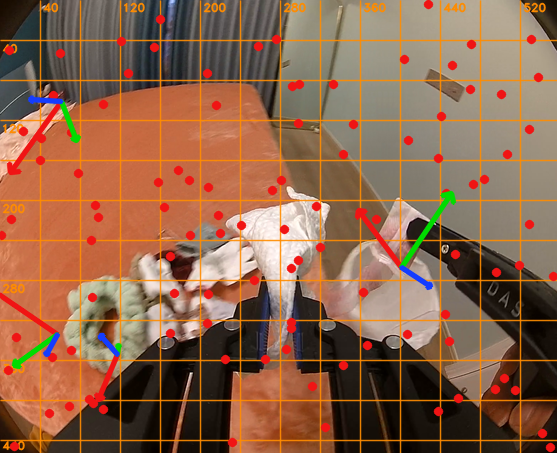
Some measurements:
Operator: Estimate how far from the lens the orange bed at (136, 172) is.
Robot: 0.519 m
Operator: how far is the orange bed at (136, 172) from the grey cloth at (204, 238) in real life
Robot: 0.330 m
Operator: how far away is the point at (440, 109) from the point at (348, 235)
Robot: 0.871 m
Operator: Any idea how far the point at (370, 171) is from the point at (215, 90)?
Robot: 1.145 m
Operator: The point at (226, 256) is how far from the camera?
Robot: 0.376 m
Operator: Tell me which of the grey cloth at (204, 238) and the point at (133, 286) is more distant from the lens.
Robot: the grey cloth at (204, 238)
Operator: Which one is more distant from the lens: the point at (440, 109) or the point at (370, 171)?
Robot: the point at (370, 171)
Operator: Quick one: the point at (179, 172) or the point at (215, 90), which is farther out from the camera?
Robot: the point at (215, 90)
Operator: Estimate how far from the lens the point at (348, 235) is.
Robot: 1.182 m
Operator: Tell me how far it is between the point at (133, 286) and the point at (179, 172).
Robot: 0.365 m
